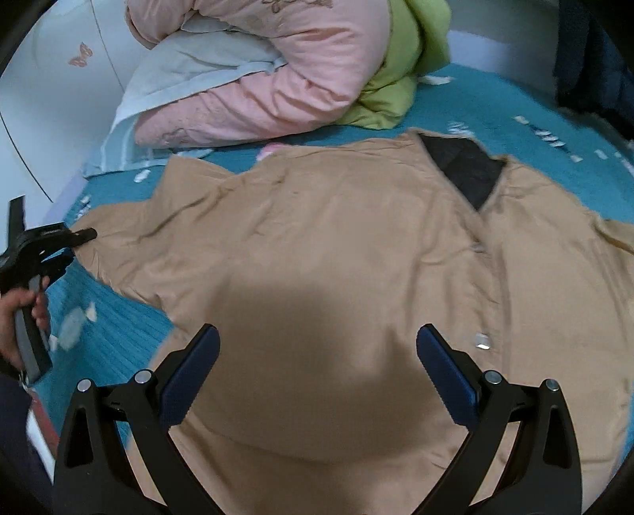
depth to the point at (411, 206)	7.9 inches
camera depth of the point at (110, 297)	9.3 inches
camera-to-point at (194, 151) distance	14.1 inches
